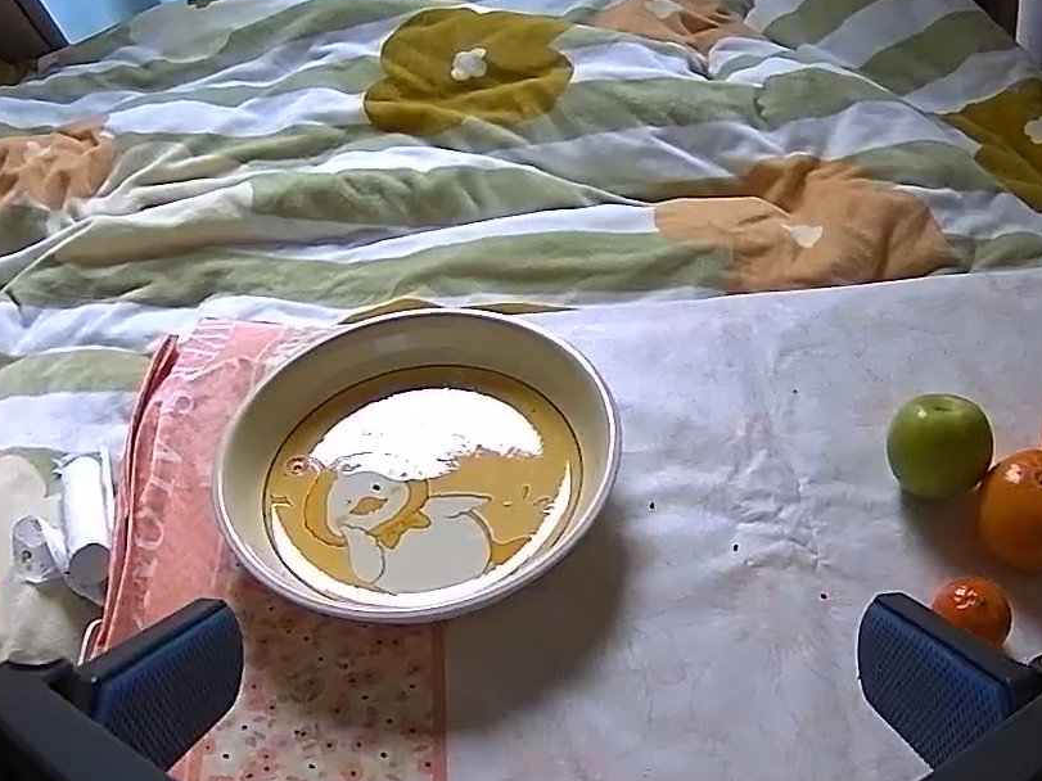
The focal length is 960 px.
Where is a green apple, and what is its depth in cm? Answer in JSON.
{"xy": [938, 439], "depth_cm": 42.5}
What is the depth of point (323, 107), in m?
1.11
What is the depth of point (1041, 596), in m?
0.40
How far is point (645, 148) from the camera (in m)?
0.99
